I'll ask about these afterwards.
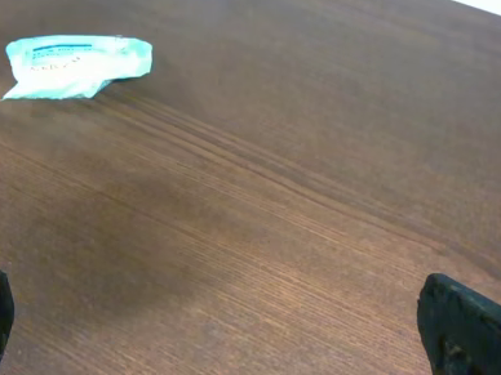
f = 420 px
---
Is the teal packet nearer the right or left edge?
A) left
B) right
A
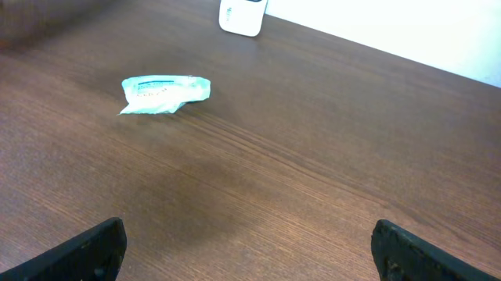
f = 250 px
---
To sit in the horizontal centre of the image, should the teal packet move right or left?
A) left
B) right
B
